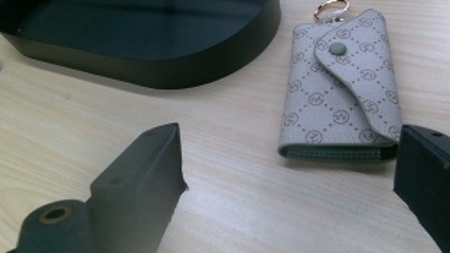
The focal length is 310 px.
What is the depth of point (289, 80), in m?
0.19
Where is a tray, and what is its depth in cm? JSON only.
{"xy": [152, 18], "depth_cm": 29.3}
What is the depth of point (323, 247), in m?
0.15
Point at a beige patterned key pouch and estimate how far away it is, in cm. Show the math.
Location: (342, 113)
Opposite edges: (289, 86), (395, 86)
Size in the image = 395 − 289 = 106 px
True size ≈ 5.9 cm
Depth = focal length × true size ÷ size in the image = 310 × 5.9 ÷ 106 = 17.3 cm
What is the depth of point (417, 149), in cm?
8.5
